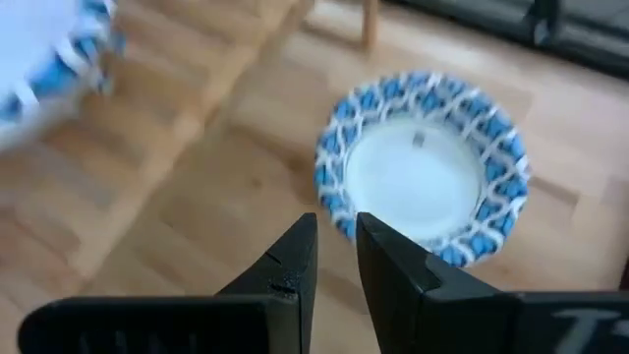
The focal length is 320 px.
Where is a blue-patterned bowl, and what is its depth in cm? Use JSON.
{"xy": [418, 114], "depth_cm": 31.6}
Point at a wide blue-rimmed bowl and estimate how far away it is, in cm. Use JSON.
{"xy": [418, 94], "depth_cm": 30.6}
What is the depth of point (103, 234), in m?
0.349
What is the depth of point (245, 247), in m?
0.324
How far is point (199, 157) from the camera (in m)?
0.364
